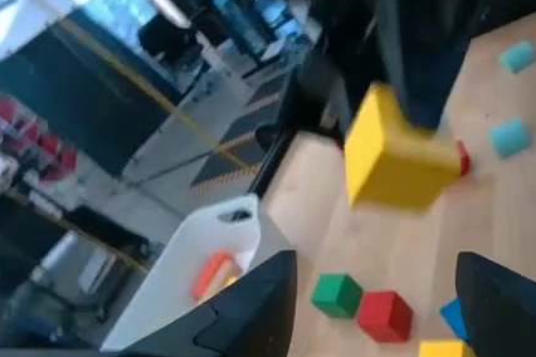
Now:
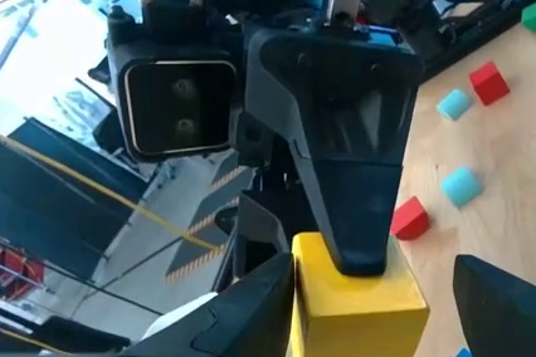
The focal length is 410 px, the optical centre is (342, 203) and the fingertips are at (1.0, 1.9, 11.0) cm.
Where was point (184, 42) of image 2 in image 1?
out of view
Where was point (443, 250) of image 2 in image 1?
[479, 192]
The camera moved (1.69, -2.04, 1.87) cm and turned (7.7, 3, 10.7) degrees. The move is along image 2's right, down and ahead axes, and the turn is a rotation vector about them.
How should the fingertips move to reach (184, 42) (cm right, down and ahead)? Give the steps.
In image 1: out of view, so can't triangulate
Depth by eye ≈ 16.5 cm
Right of the camera = (x - centre x) × depth / focal length = (184 - 342) × 16.5 / 410 = -6.4 cm
Down from the camera = (y - centre y) × depth / focal length = (42 - 203) × 16.5 / 410 = -6.5 cm
From the fingertips = (right, down, depth) - fingertips = (-6.4, -6.5, 16.5) - (1.0, 1.9, 11.0) = (-7.4, -8.4, 5.5) cm
Would the fingertips close on that exact spot? no
